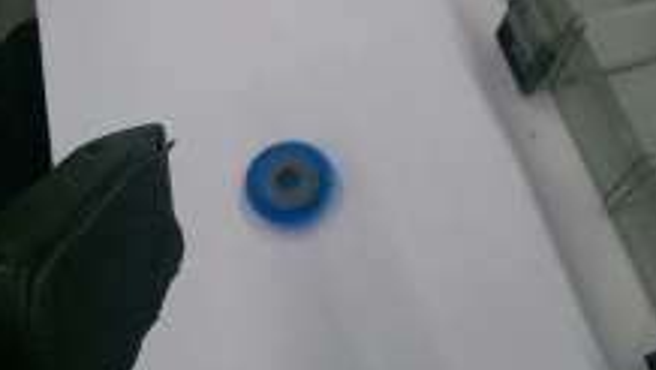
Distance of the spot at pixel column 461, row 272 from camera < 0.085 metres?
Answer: No.
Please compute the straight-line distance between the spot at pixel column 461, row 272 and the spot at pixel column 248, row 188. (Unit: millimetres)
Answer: About 73 millimetres.
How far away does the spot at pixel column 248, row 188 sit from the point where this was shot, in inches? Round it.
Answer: The camera is 8 inches from the spot at pixel column 248, row 188.
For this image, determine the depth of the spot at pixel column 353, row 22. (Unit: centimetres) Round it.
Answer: It's about 24 centimetres away.
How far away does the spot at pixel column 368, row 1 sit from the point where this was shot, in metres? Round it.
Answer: It's 0.25 metres away.
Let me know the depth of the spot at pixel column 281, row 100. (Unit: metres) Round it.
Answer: Looks like 0.23 metres.
